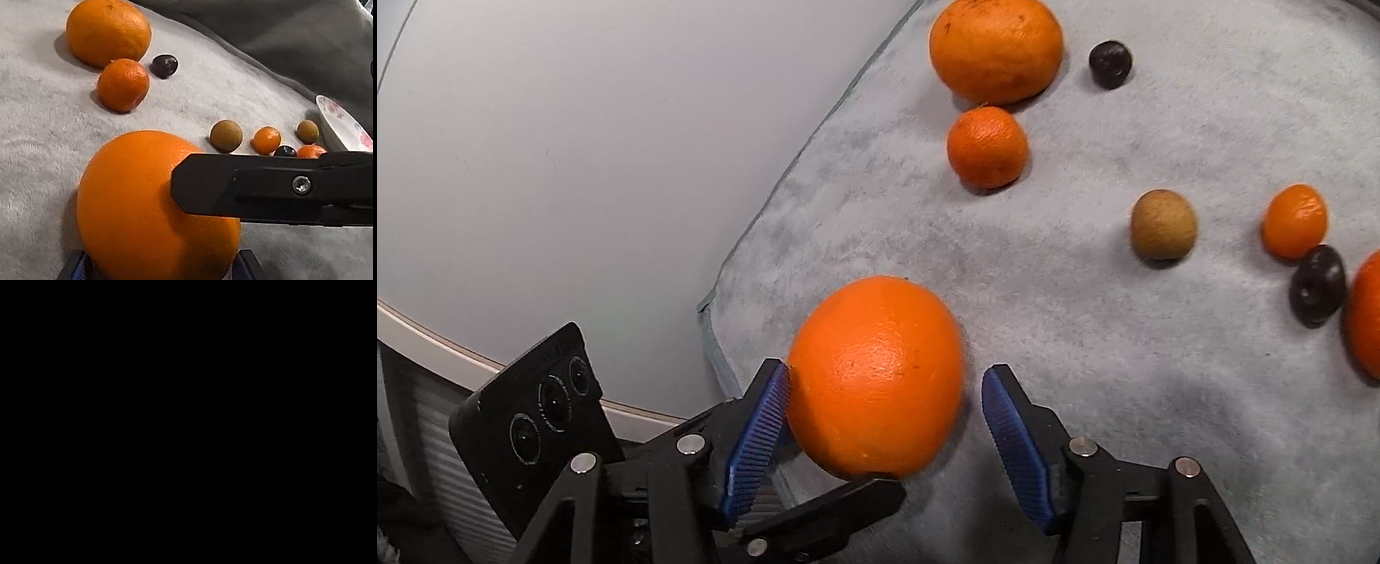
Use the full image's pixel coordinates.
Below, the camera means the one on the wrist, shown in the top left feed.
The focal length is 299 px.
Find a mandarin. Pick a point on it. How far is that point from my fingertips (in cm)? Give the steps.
Where the fingertips would meet: at (161, 256), depth ≈ 13.1 cm
Mandarin: at (123, 84), depth ≈ 18.7 cm
Ahead = object depth − fingertip depth = 18.7 − 13.1 = 5.6 cm
Right of the fingertips ≈ -2.5 cm
Down from the fingertips ≈ -9.6 cm
Total distance = √(ahead² + right² + down²) = √(5.6² + (-2.5)² + (-9.6)²) = 11.4 cm
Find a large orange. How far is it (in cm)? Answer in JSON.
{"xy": [139, 225], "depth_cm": 10.0}
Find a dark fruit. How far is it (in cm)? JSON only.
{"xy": [165, 65], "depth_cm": 25.9}
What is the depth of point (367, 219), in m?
0.08
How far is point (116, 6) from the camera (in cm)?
20.4
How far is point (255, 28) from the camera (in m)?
0.40
